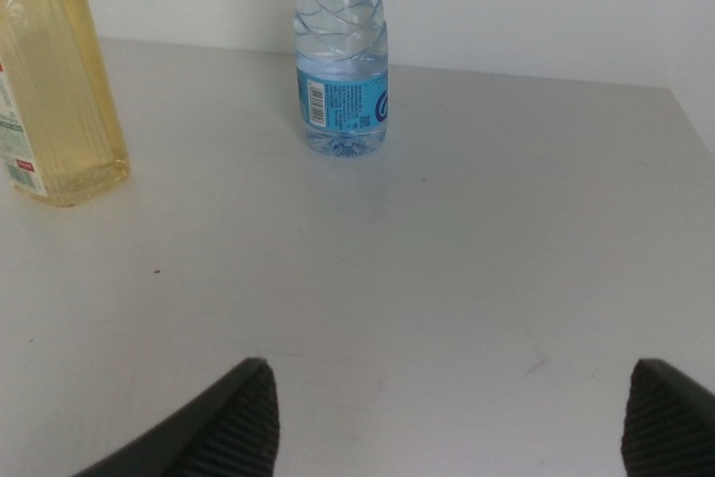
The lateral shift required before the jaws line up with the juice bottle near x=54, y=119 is 23 centimeters to the left.
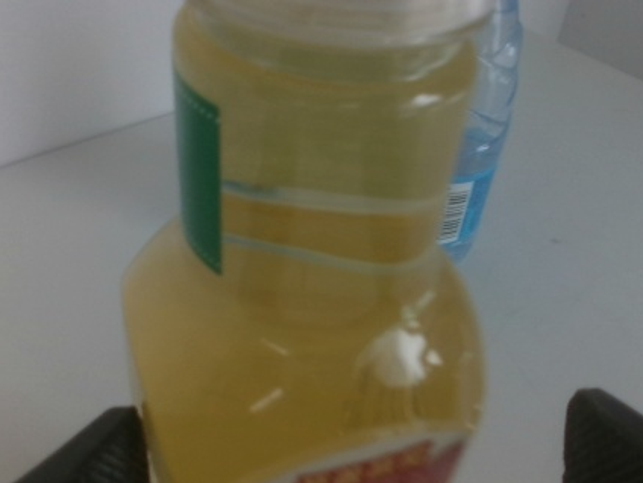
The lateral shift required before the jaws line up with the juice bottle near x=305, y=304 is 2 centimeters to the left.
